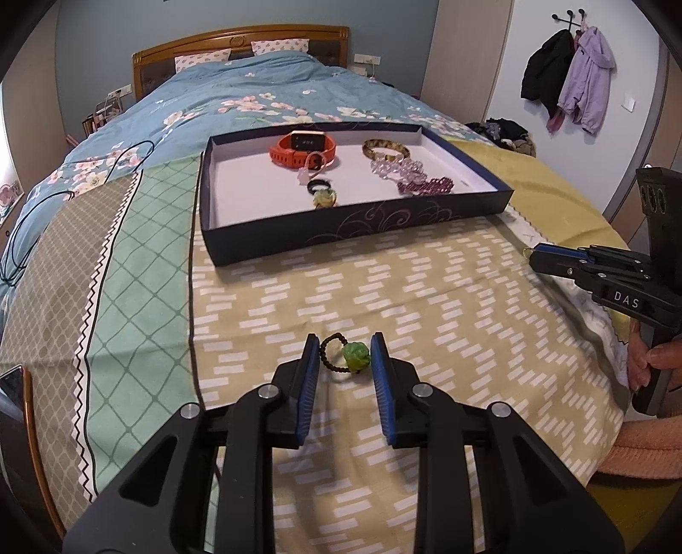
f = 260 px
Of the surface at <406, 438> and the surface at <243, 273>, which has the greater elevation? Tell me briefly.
It's the surface at <406, 438>.
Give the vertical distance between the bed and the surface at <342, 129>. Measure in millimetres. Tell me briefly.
Its height is 20 millimetres.
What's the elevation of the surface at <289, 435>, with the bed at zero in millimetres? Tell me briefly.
Its height is 48 millimetres.
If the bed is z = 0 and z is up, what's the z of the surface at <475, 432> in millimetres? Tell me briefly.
It's 55 millimetres up.
